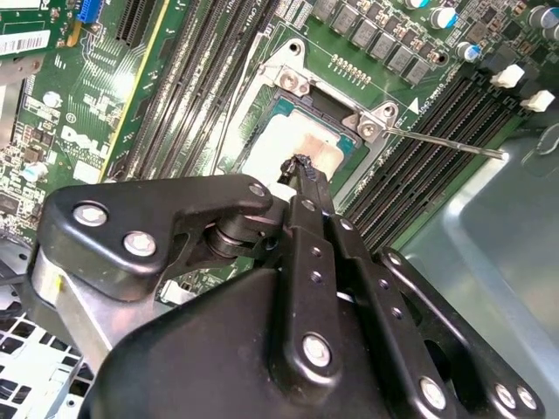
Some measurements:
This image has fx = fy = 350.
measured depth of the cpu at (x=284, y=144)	17.7 cm
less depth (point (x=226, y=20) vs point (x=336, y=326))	Point (x=336, y=326)
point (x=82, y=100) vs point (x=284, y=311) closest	Point (x=284, y=311)
